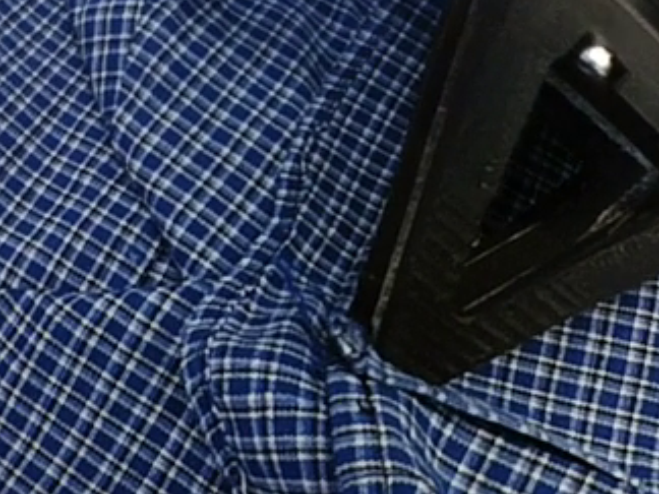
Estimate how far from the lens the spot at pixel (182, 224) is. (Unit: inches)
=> 5.8
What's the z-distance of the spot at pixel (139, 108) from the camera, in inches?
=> 6.2
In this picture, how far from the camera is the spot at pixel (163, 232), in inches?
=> 5.9
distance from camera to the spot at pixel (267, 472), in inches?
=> 4.9
